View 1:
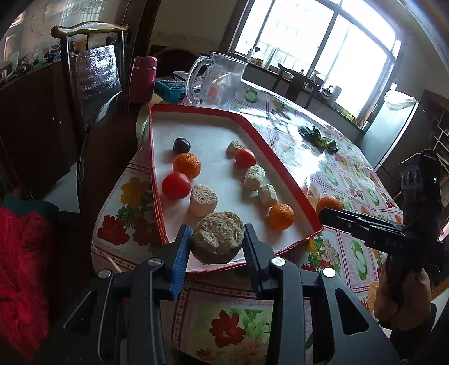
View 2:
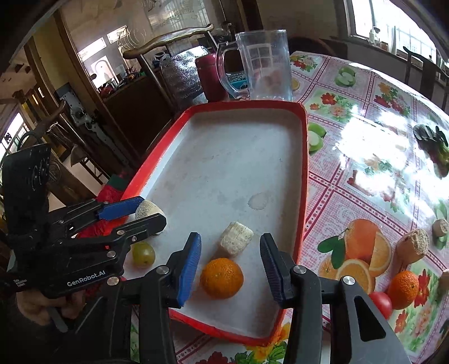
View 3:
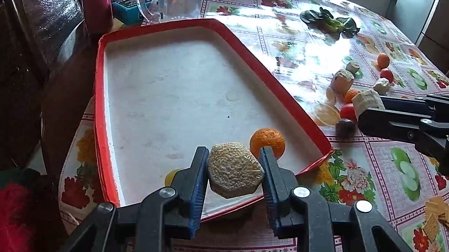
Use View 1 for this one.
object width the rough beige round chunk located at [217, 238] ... 3.3 cm
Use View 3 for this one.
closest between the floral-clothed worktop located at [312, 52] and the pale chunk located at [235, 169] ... the pale chunk
